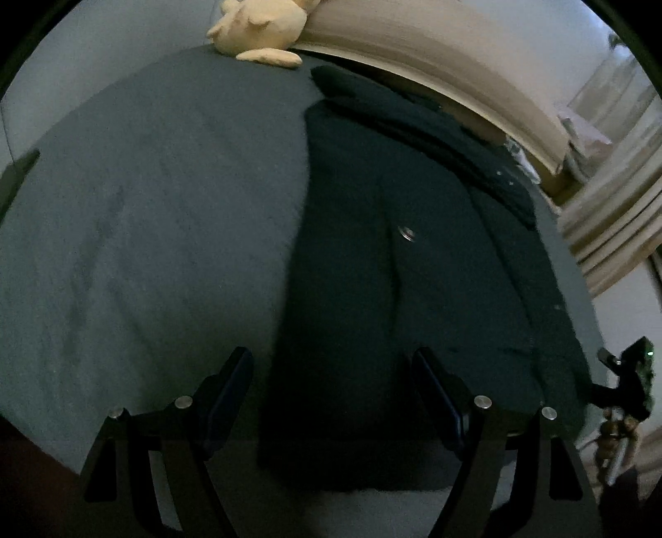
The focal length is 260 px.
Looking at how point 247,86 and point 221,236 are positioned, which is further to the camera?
point 247,86

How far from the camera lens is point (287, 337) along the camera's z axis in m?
0.112

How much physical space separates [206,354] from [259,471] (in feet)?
0.178

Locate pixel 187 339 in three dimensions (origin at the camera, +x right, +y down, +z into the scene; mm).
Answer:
(-63, 25, 96)

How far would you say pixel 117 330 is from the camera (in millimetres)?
82

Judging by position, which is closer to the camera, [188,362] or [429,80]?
[188,362]

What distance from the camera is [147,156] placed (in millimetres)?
131

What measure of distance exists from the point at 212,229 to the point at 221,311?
0.047m

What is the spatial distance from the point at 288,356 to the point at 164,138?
0.613ft

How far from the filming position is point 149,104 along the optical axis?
0.160 metres

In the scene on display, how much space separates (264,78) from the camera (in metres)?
0.248

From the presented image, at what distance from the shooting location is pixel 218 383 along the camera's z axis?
79 mm

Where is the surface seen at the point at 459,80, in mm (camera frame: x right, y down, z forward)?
(316, -501, 429)

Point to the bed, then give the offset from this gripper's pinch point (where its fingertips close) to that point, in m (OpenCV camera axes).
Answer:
[145, 207], offset (-0.109, -0.077, -0.017)

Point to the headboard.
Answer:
(434,54)

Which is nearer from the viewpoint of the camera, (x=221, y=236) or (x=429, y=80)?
(x=221, y=236)

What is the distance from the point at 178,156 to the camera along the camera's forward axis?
140mm

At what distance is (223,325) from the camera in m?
0.105

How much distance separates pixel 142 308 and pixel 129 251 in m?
0.034
